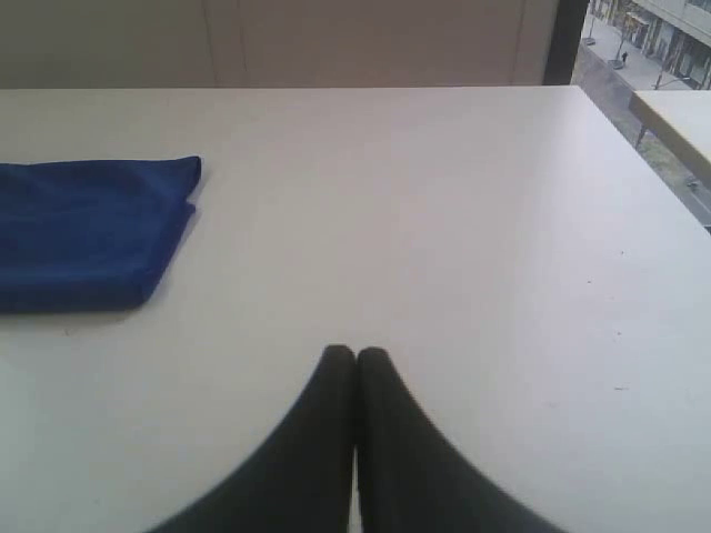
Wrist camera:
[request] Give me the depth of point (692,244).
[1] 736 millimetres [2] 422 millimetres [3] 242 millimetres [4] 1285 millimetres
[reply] [2] 422 millimetres
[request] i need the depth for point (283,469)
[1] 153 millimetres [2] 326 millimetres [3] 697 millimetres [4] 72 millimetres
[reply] [4] 72 millimetres
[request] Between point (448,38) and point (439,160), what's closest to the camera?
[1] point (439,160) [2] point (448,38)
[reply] [1] point (439,160)
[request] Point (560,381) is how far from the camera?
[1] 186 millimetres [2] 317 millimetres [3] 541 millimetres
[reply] [2] 317 millimetres
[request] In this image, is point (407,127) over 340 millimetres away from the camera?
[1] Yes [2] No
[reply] [1] Yes
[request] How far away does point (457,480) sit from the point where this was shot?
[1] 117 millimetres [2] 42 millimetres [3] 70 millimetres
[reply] [3] 70 millimetres
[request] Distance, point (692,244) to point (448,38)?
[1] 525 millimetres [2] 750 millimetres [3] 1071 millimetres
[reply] [2] 750 millimetres
